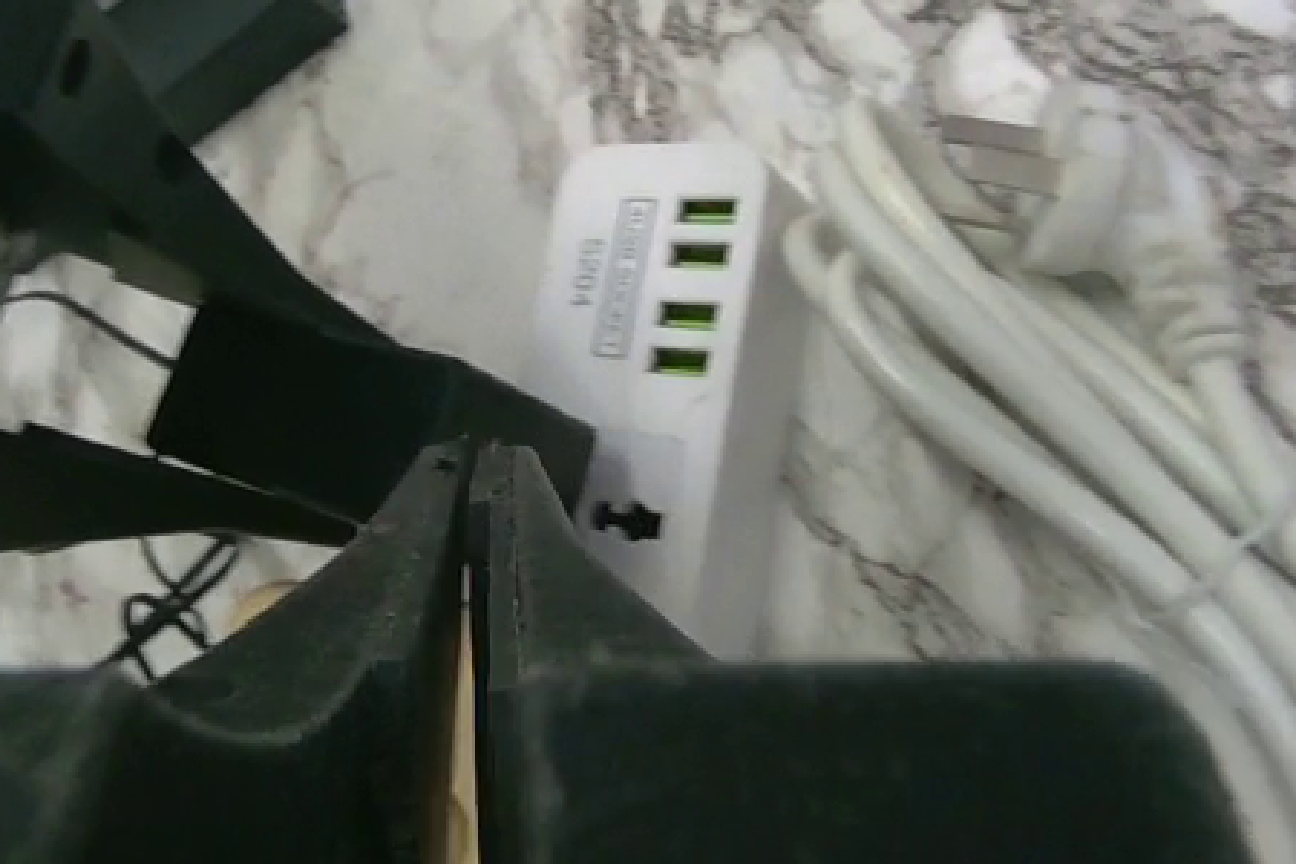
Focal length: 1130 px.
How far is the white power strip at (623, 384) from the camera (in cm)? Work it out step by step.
Actual size ≈ 5.5 cm
Endpoints: (530, 370), (794, 411)
Apparent size = √((794 − 530)² + (411 − 370)²) = 267 px
Distance = focal length × actual size / apparent size = 1130 × 5.5 / 267 = 23.3 cm
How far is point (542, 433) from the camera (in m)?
0.198
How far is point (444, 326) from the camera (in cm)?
29.4
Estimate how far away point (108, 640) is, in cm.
33.0
